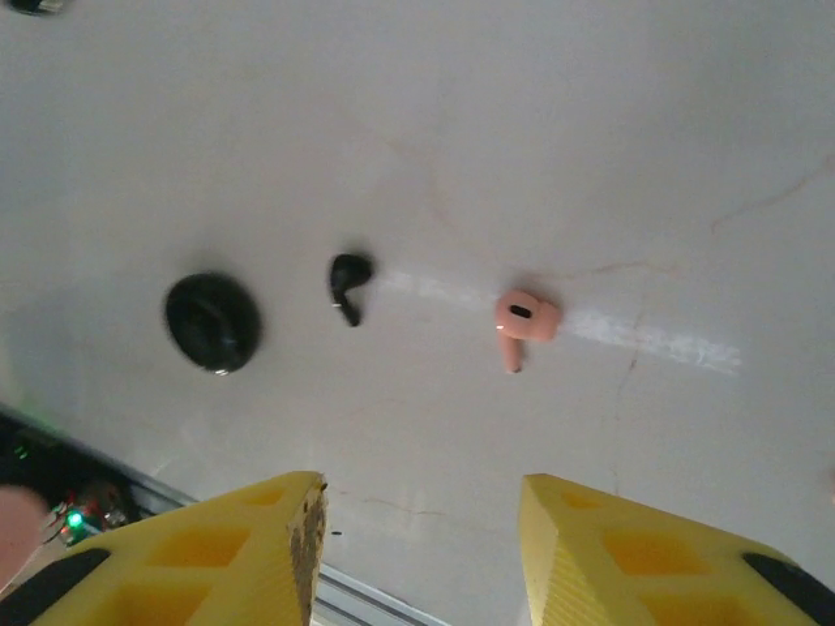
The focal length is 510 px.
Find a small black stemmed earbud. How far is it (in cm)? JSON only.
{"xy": [349, 283], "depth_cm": 19.3}
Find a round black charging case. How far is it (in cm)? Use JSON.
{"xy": [212, 322], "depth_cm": 22.6}
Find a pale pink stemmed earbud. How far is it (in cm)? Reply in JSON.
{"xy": [523, 320], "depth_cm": 16.6}
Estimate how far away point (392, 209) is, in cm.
18.2
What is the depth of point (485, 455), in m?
0.215
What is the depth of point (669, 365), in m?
0.163
